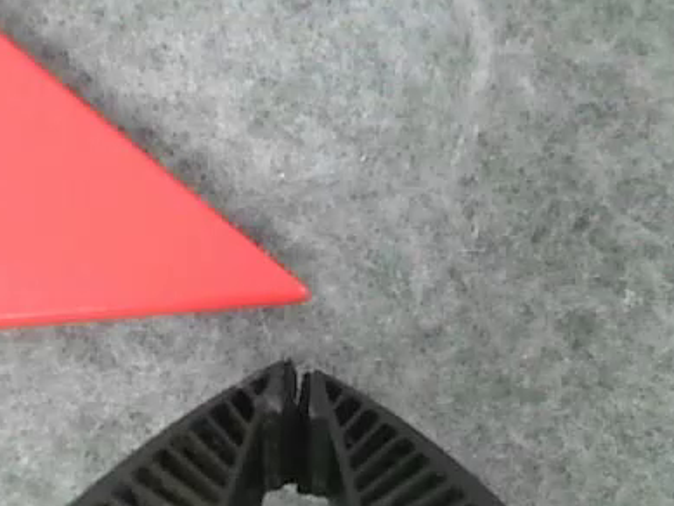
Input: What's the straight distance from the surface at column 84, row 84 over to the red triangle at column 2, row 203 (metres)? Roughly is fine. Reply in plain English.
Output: Straight-line distance, the surface at column 84, row 84 to the red triangle at column 2, row 203: 0.03 m.
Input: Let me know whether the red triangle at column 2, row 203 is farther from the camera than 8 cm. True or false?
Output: true
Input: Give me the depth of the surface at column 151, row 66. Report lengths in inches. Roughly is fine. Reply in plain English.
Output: The surface at column 151, row 66 has a depth from the camera of 6 in.
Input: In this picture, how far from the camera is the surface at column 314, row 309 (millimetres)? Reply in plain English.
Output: The z-distance from the camera to the surface at column 314, row 309 is 138 mm.
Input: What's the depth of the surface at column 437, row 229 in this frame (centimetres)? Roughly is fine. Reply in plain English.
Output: From where the picture was taken, the surface at column 437, row 229 is about 14 cm away.
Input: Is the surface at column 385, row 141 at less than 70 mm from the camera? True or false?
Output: false
